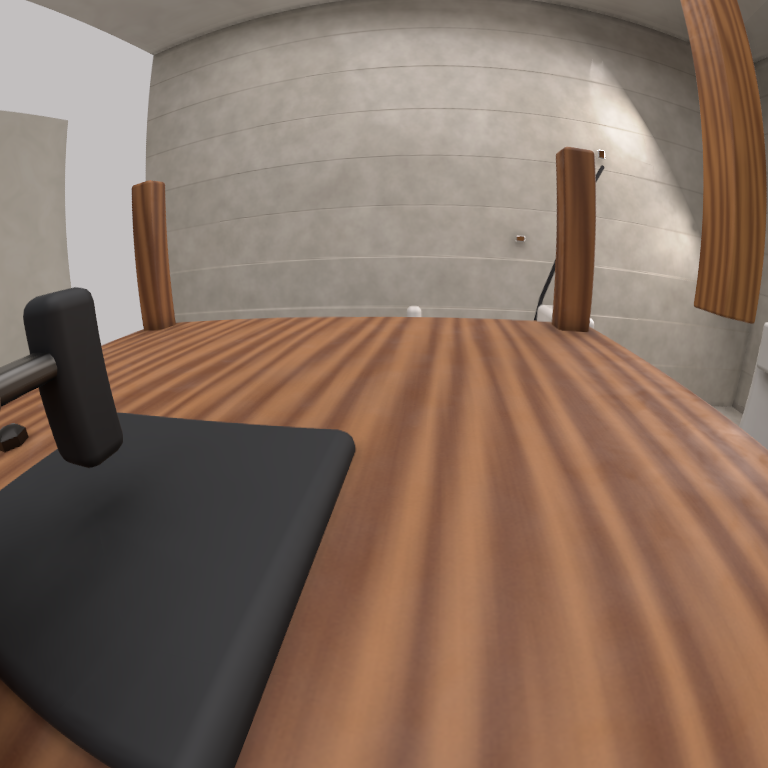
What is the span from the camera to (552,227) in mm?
1921

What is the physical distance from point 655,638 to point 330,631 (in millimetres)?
120

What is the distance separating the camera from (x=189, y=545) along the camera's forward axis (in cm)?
13.4

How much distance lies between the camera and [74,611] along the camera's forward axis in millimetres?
90

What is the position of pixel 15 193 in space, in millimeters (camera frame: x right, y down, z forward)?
(-3201, -1655, 1869)

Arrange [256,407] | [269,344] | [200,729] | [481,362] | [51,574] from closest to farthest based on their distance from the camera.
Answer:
[200,729] < [51,574] < [256,407] < [481,362] < [269,344]

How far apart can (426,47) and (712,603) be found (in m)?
2.577

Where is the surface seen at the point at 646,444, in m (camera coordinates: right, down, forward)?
(0.186, 0.043, 0.222)

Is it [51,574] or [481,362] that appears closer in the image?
[51,574]

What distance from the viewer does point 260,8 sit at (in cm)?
148.7

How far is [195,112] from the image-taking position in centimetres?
188.2

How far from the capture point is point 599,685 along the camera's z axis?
3.20 inches

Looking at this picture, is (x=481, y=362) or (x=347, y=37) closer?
(x=481, y=362)

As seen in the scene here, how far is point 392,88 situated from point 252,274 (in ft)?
4.738

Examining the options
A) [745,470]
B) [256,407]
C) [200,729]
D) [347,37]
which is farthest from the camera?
[347,37]

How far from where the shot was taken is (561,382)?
1.119 feet

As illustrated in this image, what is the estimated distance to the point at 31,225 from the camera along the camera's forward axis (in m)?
2.147

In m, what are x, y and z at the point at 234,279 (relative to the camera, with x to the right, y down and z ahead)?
(-0.971, -0.679, 2.275)

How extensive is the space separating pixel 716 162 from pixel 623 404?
3.002 feet

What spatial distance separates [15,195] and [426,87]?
11.320 feet

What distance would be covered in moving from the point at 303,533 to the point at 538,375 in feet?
0.959

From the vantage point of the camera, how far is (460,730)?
7.6 centimetres

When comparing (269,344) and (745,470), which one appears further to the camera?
(269,344)
